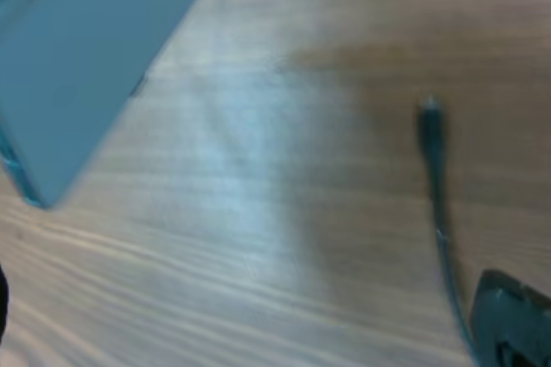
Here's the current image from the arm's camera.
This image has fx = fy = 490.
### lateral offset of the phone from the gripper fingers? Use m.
Close to 0.050 m left.

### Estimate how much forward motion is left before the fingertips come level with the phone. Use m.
Approx. 0.053 m.

